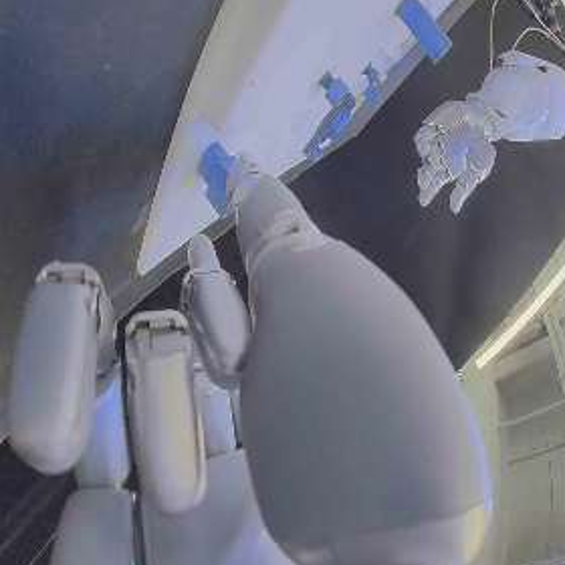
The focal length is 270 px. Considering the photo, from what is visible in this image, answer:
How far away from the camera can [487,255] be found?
1029 mm

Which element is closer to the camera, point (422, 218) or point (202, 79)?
point (202, 79)

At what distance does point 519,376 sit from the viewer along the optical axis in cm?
228.7

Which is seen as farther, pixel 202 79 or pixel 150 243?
pixel 150 243

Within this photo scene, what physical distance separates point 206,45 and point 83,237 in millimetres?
79

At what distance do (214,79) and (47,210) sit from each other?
0.069 m

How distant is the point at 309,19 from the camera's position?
8.3 centimetres

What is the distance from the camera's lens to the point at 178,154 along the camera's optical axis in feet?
0.350

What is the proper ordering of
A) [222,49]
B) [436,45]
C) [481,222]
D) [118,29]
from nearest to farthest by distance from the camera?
[118,29], [222,49], [436,45], [481,222]

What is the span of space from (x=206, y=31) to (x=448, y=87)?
34.30 inches

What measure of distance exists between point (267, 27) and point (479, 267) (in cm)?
132.8

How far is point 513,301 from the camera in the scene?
106.4cm

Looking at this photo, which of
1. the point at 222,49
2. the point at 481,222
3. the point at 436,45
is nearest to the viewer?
the point at 222,49

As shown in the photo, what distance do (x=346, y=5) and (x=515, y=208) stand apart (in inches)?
52.50

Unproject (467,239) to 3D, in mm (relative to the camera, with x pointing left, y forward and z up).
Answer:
(-806, 1026, 153)

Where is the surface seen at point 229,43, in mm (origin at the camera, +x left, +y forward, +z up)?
(18, 77, 64)

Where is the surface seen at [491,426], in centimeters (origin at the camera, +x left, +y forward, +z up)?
(-216.3, 218.0, -119.2)

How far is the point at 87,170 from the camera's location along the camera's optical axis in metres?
0.075

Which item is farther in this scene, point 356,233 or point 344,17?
point 356,233

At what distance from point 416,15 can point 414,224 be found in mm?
1043

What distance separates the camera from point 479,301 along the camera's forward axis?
43.13 inches

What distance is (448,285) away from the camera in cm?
109.7

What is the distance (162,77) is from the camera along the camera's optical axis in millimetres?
74
